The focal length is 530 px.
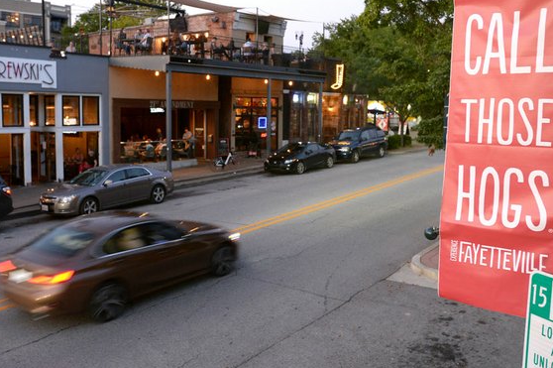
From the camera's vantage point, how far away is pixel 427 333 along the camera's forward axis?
799cm

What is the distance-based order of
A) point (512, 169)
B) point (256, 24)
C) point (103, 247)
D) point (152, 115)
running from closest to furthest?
point (512, 169) → point (103, 247) → point (152, 115) → point (256, 24)

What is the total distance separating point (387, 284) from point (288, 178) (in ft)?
46.1

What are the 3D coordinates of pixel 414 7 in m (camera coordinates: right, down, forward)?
(3.74, -4.79, 14.38)

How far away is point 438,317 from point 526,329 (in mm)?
5717

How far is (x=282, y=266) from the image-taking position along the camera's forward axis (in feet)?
36.1

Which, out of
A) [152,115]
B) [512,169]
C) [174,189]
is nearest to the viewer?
[512,169]

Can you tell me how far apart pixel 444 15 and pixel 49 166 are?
16424 mm

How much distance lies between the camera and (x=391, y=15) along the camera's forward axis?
47.7ft

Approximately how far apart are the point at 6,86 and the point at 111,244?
14354 millimetres

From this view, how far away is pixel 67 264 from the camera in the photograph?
25.6 ft

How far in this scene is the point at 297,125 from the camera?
1404 inches

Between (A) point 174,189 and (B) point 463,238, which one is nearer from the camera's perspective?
(B) point 463,238

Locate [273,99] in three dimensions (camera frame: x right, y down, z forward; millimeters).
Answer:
(-242, -5317, 33110)

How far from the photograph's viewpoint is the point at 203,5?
26.7 m

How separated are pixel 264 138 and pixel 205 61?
941cm

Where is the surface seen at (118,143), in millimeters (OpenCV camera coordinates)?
(-7278, -1870, 23852)

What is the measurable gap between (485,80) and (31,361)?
625cm

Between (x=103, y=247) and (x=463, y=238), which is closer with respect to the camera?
(x=463, y=238)

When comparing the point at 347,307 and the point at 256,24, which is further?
the point at 256,24

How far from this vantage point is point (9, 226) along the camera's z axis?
14.7 meters

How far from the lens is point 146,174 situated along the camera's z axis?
17844mm

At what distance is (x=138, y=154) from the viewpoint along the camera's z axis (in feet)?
81.4
